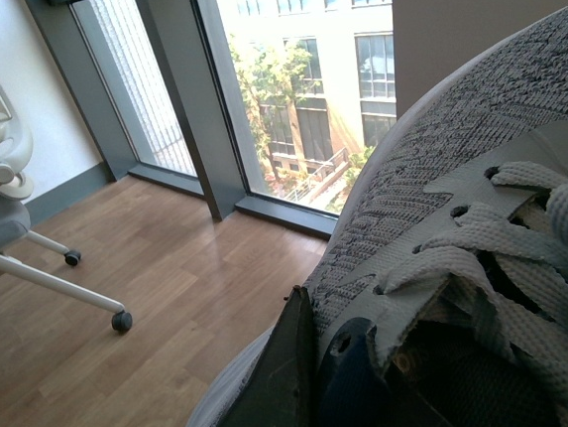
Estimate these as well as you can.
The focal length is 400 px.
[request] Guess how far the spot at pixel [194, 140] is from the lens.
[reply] 137.7 cm
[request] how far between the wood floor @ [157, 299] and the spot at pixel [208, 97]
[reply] 70.1 cm
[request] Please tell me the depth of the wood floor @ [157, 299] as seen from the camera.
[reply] 125.1 cm
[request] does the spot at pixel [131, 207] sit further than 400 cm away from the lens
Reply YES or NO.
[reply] NO
